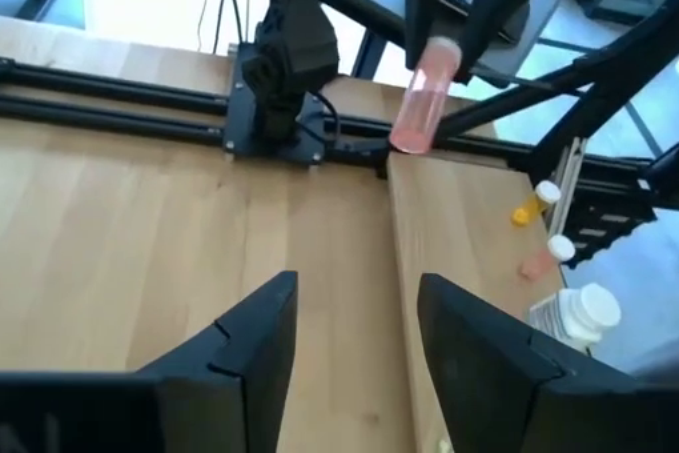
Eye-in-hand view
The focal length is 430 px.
(1) If the camera pans left, does the small white bottle near (x=578, y=312) leave the frame earlier or later than whatever is at the centre right now?
[1] earlier
[2] later
Solution: [1] earlier
(2) The small white bottle near (x=578, y=312) lands on which side, left or right, if the image is flipped top-to-bottom?
[1] right
[2] left
Solution: [1] right
